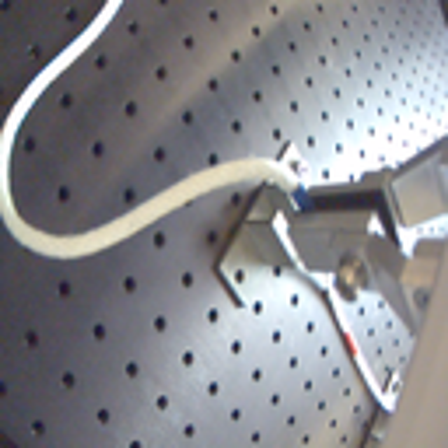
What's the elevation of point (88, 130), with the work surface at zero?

~0 mm.

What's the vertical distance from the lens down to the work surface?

~177 mm.

